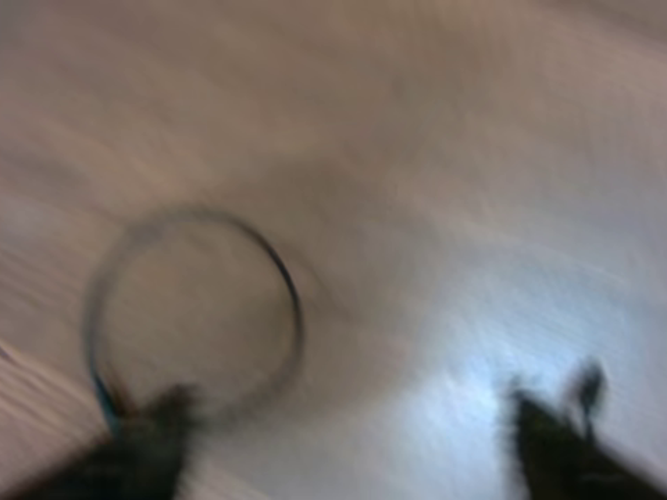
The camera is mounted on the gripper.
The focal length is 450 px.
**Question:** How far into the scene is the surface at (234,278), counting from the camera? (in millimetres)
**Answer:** That's 303 mm.

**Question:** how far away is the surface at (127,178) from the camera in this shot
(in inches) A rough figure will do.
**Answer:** 13 in.

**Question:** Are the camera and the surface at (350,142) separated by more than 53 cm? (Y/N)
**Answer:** N

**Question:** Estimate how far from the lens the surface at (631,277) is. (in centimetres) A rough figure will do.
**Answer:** Close to 27 cm.

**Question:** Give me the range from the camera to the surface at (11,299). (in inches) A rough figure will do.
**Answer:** It's roughly 13 in from the lens.

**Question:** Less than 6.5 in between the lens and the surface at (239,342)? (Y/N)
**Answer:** N

